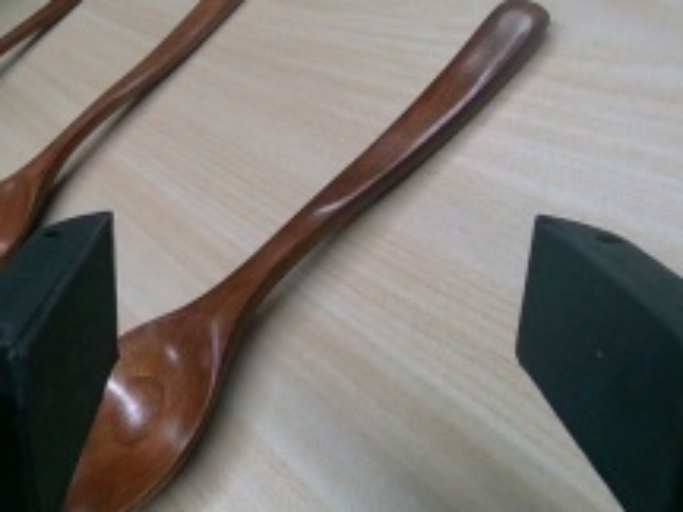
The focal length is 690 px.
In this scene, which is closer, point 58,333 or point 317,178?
point 58,333

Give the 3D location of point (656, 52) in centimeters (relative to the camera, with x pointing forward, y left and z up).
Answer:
(16.6, -7.2, 4.8)

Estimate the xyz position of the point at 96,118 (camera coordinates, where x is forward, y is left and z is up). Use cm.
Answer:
(23.3, 8.7, 4.9)

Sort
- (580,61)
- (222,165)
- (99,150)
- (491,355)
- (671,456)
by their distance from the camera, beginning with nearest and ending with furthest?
(671,456) < (491,355) < (580,61) < (222,165) < (99,150)

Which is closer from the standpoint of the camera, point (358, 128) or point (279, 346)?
point (279, 346)

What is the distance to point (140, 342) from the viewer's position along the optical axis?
16.3 cm

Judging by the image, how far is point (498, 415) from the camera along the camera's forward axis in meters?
0.14

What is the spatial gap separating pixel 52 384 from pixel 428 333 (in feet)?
0.30

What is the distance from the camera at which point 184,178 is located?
8.17 inches

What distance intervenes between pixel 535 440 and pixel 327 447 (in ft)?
0.13

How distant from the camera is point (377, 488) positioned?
0.450 ft

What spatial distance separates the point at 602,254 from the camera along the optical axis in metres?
0.09

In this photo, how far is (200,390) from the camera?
0.15 m

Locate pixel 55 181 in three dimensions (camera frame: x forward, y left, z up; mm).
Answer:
(234, 102, 26)

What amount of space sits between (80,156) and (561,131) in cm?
16.1

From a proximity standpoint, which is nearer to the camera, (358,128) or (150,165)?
(358,128)

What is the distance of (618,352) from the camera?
8.2 centimetres

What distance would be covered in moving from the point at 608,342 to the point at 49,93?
0.25 metres

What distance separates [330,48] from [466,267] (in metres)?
0.09

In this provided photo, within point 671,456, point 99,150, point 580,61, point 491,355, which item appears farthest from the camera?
point 99,150

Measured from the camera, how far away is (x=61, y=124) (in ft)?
0.83

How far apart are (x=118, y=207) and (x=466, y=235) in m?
0.11

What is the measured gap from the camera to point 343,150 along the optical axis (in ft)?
0.62
